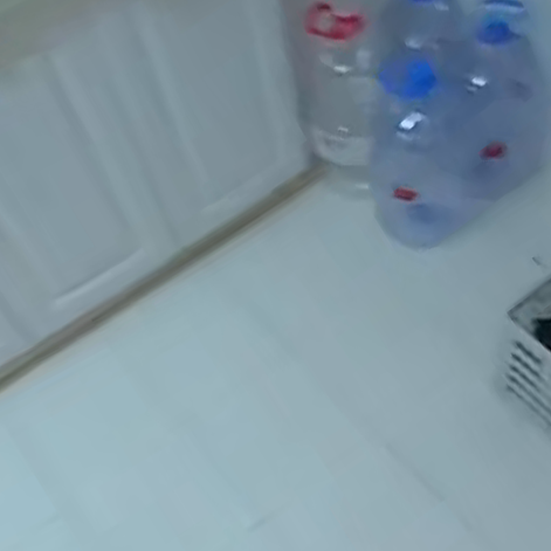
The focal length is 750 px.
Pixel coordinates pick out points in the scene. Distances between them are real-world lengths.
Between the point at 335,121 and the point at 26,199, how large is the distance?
28.83 inches

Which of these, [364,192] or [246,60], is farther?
[364,192]

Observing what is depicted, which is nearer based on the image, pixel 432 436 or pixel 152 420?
pixel 432 436

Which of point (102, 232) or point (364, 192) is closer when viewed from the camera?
point (102, 232)

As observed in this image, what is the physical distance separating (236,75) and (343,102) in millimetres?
282

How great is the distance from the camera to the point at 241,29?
162.2 cm

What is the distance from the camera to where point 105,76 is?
1.498 meters

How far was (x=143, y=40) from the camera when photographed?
150.1 centimetres

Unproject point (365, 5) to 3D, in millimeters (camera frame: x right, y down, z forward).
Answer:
(253, -732, 2138)

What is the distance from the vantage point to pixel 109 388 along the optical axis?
6.484ft

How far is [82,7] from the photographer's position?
1.401 metres

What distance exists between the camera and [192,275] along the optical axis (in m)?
2.098

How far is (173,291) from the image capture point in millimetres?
2107

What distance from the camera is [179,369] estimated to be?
1904 mm

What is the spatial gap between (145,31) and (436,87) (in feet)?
2.091

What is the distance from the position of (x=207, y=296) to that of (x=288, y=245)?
0.259m

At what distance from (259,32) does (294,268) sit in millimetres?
651

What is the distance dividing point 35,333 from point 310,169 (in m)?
0.762

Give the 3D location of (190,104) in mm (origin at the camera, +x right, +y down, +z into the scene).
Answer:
(-171, -348, 1640)

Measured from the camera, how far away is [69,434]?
1907mm

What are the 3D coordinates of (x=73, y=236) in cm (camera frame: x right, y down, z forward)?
(-41.1, -7.3, 162.1)
